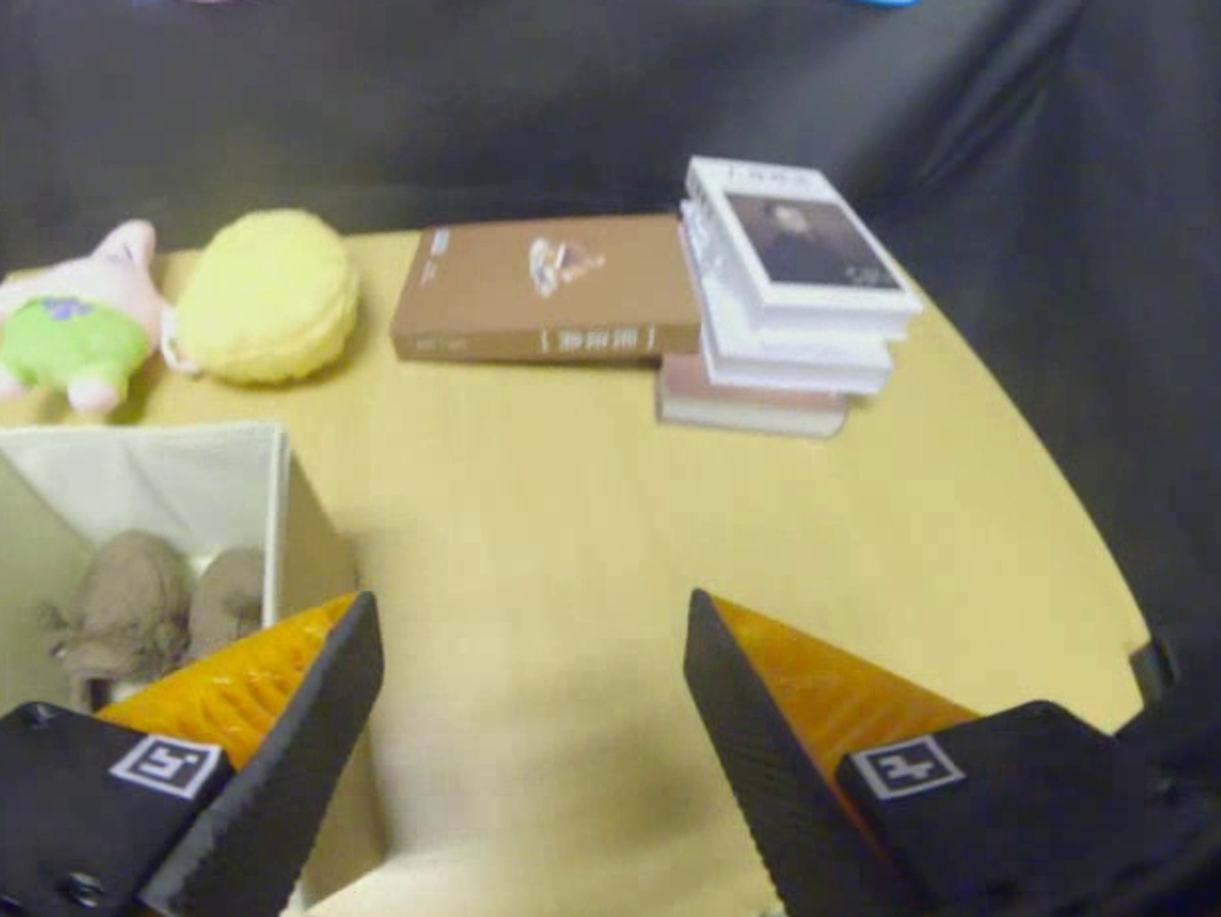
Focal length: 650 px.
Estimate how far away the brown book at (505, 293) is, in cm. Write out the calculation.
Actual size ≈ 26.1 cm
Opposite edges: (402, 297), (693, 286)
Size in pixels = √((693 − 402)² + (297 − 286)²) = 291 px
Distance from the camera = focal length × actual size ÷ size in pixels = 650 × 26.1 ÷ 291 = 58.3 cm
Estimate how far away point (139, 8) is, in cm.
56.5
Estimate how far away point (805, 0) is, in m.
0.667
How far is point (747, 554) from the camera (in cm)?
43.9
